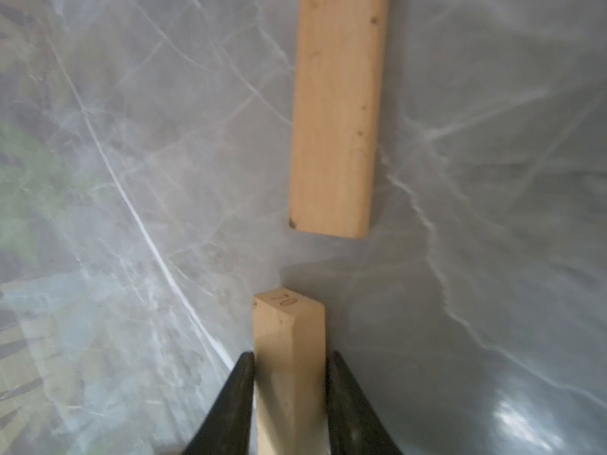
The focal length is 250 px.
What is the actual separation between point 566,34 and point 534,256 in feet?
0.172

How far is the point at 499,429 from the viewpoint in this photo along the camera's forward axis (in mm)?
80

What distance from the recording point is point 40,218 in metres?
0.178

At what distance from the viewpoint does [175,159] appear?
12.0cm

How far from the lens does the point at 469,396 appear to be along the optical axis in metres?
0.083

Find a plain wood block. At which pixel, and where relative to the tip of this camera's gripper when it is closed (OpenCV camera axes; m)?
(287, 327), offset (0.000, -0.019, -0.014)

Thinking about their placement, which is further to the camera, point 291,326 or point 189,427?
point 189,427

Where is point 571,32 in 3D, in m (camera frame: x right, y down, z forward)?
(0.065, -0.045, 0.066)

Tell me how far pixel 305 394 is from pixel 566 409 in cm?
7.1

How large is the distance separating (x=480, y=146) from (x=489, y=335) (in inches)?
2.03

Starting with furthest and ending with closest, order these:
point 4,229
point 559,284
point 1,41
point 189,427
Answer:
point 4,229
point 1,41
point 189,427
point 559,284

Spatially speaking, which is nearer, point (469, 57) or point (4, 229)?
point (469, 57)

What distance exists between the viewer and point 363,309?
3.62 inches

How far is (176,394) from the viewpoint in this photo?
0.136 m

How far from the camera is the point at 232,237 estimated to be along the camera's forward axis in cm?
11.2

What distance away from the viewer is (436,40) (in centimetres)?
7.6

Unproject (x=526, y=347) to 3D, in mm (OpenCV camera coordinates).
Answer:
(62, 32, 76)

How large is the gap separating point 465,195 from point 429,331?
41 millimetres
